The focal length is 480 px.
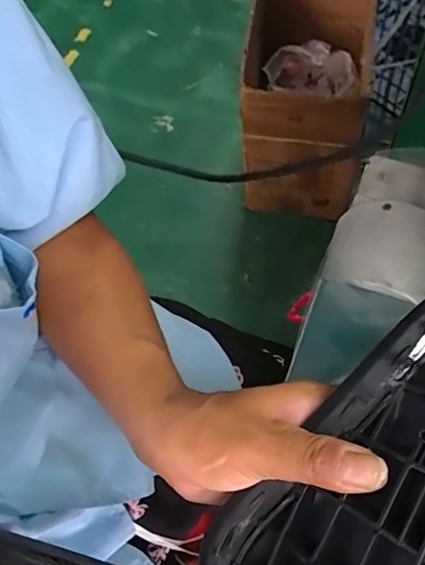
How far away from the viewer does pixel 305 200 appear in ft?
3.979

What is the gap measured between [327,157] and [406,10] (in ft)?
2.016

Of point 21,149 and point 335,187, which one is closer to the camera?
point 21,149

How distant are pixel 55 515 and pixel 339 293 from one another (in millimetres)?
252

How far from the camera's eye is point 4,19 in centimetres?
23.9

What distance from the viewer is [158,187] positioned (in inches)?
50.48

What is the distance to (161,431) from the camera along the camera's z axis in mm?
223

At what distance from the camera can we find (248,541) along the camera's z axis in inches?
8.19

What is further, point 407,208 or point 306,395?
point 407,208

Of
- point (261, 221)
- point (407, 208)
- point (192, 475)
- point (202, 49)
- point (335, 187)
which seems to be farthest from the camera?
point (202, 49)

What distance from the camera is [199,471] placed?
20.5cm

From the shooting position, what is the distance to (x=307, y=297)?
0.623 metres

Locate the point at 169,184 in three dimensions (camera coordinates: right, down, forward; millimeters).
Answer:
(-103, -244, 1298)

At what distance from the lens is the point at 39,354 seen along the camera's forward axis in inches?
14.57

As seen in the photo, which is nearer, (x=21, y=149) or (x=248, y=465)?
(x=248, y=465)

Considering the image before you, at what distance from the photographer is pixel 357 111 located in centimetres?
90.5

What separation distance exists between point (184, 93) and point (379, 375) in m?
1.554

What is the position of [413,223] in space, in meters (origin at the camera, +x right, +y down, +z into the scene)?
(0.142, -0.041, 0.331)

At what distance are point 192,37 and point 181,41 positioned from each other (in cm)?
4.1

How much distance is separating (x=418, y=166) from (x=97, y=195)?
22.8cm

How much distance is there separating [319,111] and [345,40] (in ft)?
1.355

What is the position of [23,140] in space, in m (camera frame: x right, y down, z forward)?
(-0.090, -0.067, 0.259)

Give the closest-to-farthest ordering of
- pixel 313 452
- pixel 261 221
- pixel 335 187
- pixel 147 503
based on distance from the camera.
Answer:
pixel 313 452, pixel 147 503, pixel 335 187, pixel 261 221
